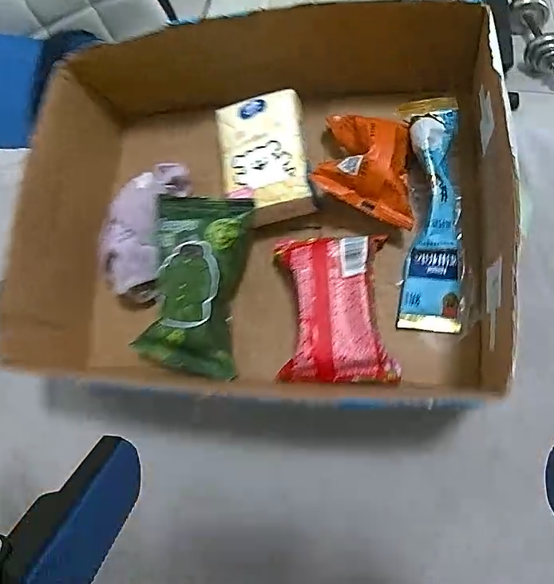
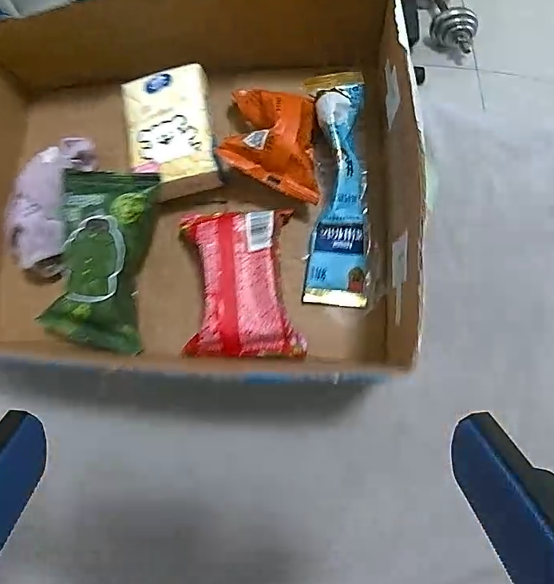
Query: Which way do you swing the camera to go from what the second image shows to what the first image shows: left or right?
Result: Left
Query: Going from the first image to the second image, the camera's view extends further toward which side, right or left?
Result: Right
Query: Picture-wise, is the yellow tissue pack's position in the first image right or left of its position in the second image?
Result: Right
